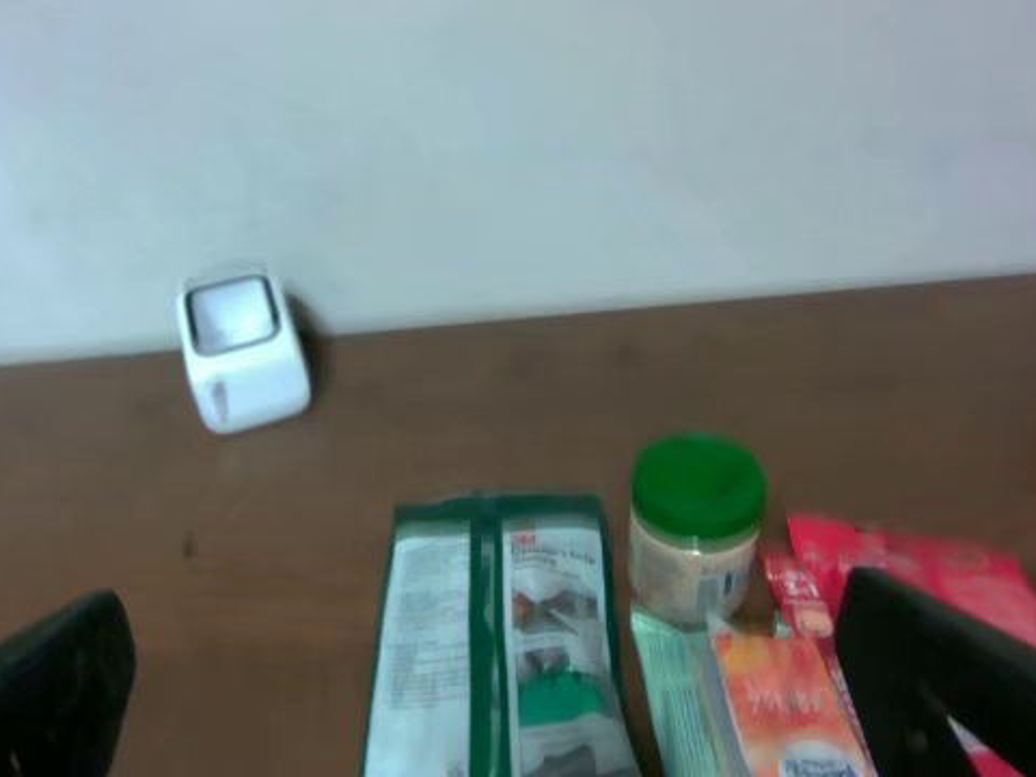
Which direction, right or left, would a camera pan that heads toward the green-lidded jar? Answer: right
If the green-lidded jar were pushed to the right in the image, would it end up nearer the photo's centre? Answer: no
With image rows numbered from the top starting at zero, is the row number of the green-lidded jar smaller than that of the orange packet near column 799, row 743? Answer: yes
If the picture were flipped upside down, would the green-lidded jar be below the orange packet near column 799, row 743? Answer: yes
